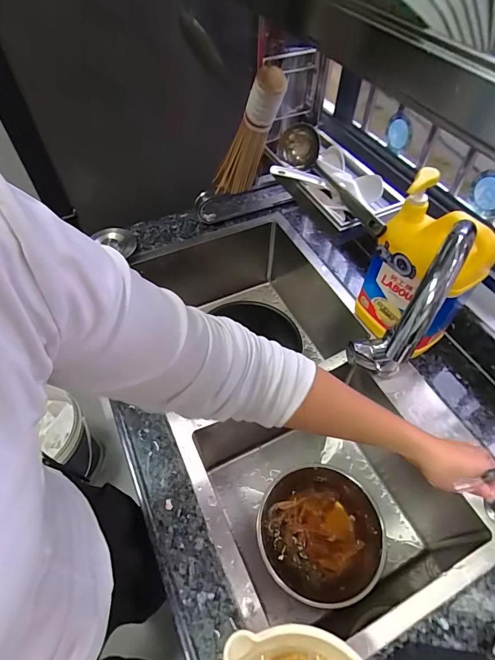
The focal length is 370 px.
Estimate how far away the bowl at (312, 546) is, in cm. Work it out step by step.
Opposite edges: (321, 465), (321, 609)
Real size across the line of sight: about 24.7 cm
Size in the image = 609 - 465 = 144 px
Distance = focal length * real size / size in the image = 370 * 24.7 / 144 = 63.5 cm
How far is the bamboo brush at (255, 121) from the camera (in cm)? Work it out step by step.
Opposite edges: (278, 67), (228, 194)
Real size across the line of sight: about 24.7 cm
Size in the image = sqrt((278 - 228)^2 + (194 - 67)^2) = 136 px
Distance = focal length * real size / size in the image = 370 * 24.7 / 136 = 67.2 cm
